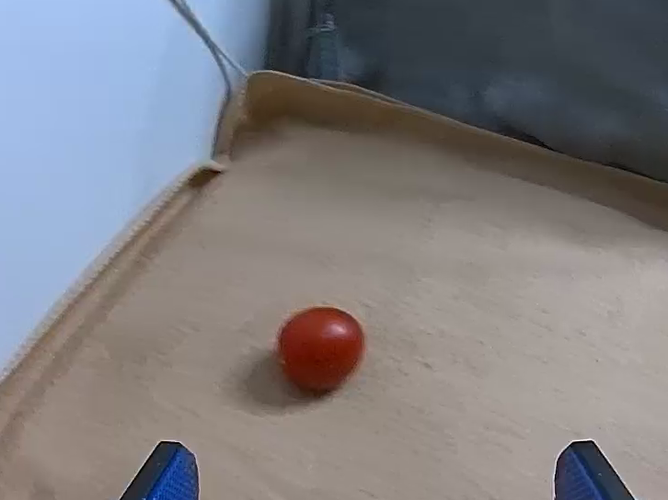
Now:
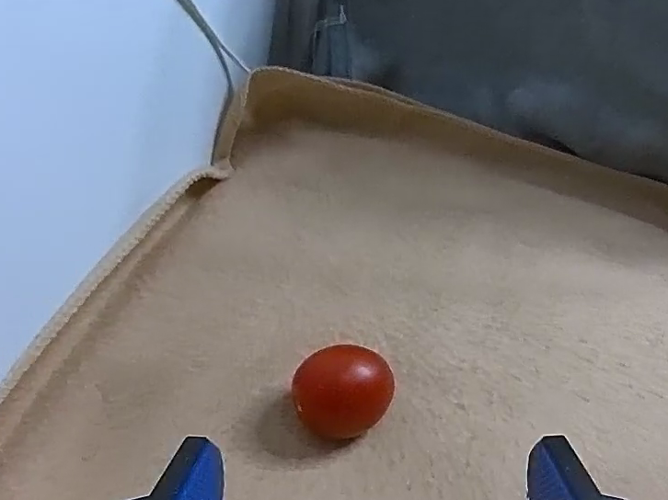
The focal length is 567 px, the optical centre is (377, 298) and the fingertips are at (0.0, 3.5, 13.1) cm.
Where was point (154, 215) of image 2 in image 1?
[159, 201]
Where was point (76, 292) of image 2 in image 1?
[91, 266]
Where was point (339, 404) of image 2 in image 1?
[316, 359]
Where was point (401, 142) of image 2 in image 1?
[382, 137]
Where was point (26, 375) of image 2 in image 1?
[46, 336]
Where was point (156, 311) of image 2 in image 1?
[159, 282]
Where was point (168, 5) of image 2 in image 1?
[169, 13]
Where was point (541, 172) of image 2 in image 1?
[513, 162]
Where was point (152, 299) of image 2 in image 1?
[156, 272]
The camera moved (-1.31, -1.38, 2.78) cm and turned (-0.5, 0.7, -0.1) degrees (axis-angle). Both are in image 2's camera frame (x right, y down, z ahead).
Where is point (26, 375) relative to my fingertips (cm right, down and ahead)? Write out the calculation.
Match in image 1: (46, 336)
Lens distortion: too large to triangulate
Estimated depth ≈ 17.1 cm
Right of the camera ≈ -12.4 cm
Down from the camera ≈ 2.7 cm
Offset = (right, down, depth) - fingertips = (-12.4, 2.7, 17.1) - (0.0, 3.5, 13.1) = (-12.4, -0.8, 4.0) cm
Between the fingers? no
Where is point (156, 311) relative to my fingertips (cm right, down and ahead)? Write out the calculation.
Match in image 1: (159, 282)
Lens distortion: small
Without the rotation = (159, 282) rotated by (0.5, -0.7, 0.1) degrees = (151, 277)
Disparity in y = 277 - 311 = -34 px
Pixels from centre = 277 - 298 = -21 px
Depth = (focal length * move down - pixels from centre * move ahead) / disparity = (567 * (-1.38) - (-21) * 2.78) / (-34) = (-782.46 - (-58.38)) / (-34) = -724.08 / (-34) = 21.3 cm
Right of the camera ≈ -8.7 cm
Down from the camera ≈ 0.5 cm
Offset = (right, down, depth) - fingertips = (-8.7, 0.5, 21.3) - (0.0, 3.5, 13.1) = (-8.7, -3.0, 8.2) cm
Between the fingers? no
